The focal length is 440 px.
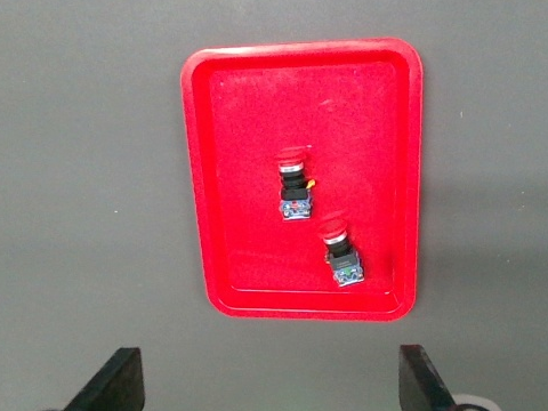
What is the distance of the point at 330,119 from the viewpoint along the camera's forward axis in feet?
1.680

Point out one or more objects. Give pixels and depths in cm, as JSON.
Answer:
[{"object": "red tray", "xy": [240, 158], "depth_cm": 54.8}]

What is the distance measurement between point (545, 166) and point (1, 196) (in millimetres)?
699

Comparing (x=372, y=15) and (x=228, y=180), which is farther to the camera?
(x=228, y=180)

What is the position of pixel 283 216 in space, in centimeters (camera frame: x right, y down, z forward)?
(1.2, 1.3, 53.0)

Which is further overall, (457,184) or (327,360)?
(327,360)

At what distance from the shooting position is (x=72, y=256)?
2.094ft

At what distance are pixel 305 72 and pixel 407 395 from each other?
0.421m

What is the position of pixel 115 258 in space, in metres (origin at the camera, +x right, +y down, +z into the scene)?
(-0.218, 0.074, 0.626)

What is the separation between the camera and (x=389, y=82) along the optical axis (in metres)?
0.486

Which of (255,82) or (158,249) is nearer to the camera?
(255,82)

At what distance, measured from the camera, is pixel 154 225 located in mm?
598

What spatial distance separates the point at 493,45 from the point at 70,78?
495mm

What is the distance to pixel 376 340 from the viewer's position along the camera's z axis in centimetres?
58.6

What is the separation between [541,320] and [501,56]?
1.072 feet

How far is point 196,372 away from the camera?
2.160ft

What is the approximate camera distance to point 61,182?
60.6 cm

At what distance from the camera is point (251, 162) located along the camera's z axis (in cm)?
54.6
